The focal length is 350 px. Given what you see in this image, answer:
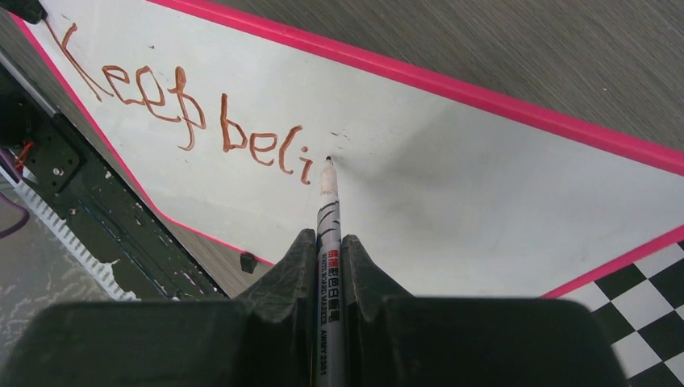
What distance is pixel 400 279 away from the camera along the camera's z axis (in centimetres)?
27.9

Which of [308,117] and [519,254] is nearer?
[308,117]

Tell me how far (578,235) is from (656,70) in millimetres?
253

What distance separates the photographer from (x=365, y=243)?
0.25m

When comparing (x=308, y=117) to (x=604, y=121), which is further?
(x=604, y=121)

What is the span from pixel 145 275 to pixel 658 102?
0.58 metres

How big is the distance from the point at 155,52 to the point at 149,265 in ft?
1.11

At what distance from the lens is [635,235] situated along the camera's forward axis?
151 mm

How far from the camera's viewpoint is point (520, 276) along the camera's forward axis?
0.21 m

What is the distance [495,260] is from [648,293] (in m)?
0.23

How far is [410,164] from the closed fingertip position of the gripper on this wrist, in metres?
0.06

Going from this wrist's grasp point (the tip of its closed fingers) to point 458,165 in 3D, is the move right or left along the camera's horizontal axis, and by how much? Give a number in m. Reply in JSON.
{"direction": "right", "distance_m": 0.058}

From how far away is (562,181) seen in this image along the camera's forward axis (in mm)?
143

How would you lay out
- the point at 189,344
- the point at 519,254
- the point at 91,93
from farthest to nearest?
1. the point at 91,93
2. the point at 519,254
3. the point at 189,344

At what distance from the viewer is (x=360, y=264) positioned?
4.14 inches

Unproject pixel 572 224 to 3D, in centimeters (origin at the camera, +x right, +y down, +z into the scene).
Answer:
(10.9, 1.2, 16.0)

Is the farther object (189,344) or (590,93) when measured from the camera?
(590,93)

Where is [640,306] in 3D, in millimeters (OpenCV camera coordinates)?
(280, 101, 319)

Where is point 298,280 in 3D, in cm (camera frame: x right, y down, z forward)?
(-1.0, 2.2, 9.2)

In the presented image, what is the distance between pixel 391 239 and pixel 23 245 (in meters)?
0.52

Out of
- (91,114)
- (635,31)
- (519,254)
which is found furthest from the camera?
(635,31)

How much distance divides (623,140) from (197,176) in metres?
0.26

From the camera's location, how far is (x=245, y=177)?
9.53 inches

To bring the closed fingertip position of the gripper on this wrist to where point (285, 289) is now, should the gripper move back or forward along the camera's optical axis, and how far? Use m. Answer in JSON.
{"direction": "back", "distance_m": 0.064}

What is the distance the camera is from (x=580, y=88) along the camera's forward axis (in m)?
0.32

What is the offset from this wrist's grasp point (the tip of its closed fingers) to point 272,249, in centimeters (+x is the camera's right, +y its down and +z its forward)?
(-6.0, 3.2, 18.7)

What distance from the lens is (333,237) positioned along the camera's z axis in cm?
12.7
